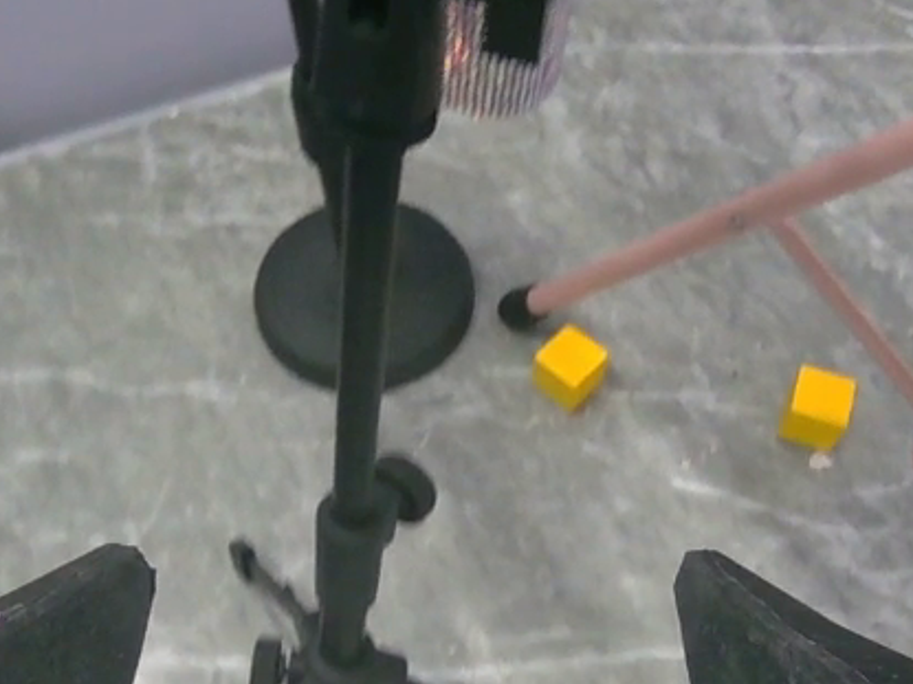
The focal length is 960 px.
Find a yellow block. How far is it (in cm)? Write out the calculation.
Position in the image: (573, 357)
Edges: (546, 395), (592, 339)
Apparent size = √((592 - 546)² + (395 - 339)²) = 72 px
Real size ≈ 3.3 cm
Depth = focal length · real size / apparent size = 960 · 3.3 / 72 = 44.0 cm
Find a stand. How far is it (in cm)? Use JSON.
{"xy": [377, 36], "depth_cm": 14.3}
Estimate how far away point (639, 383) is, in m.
0.46
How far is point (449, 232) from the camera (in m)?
0.48
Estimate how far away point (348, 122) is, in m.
0.15
